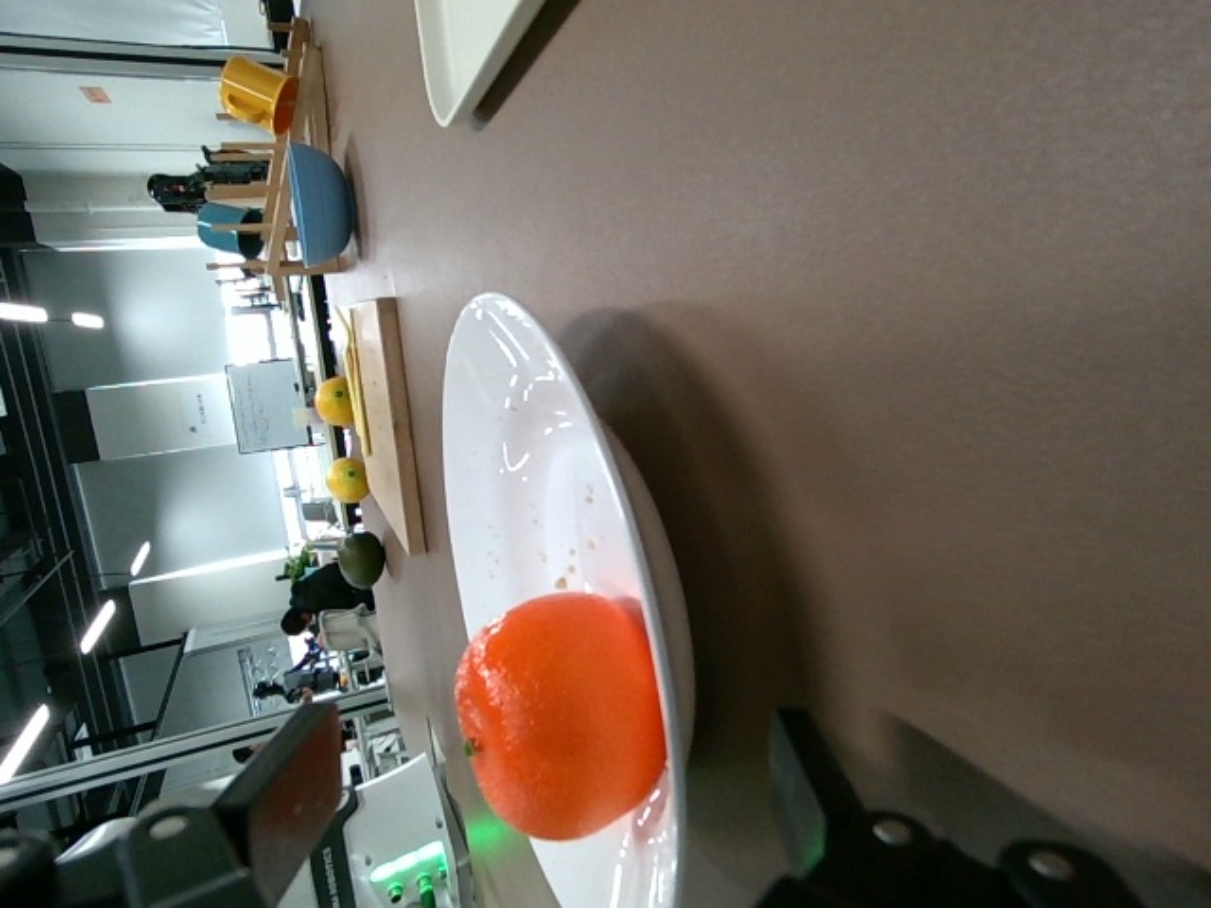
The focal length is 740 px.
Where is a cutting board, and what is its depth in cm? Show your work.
Position in the image: (371, 320)
Edges: (372, 302), (398, 537)
Size in the image = √((398 - 372)² + (537 - 302)²) = 236 px
Physical size ≈ 23.3 cm
Depth = focal length · physical size / size in the image = 740 · 23.3 / 236 = 73.1 cm
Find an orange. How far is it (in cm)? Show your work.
Position in the image: (557, 698)
Edges: (536, 597), (584, 835)
Size in the image = √((584 - 536)² + (835 - 597)²) = 243 px
Physical size ≈ 7.0 cm
Depth = focal length · physical size / size in the image = 740 · 7.0 / 243 = 21.3 cm
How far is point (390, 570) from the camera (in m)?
1.02
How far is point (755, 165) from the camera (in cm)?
15.5
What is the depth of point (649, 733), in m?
0.21
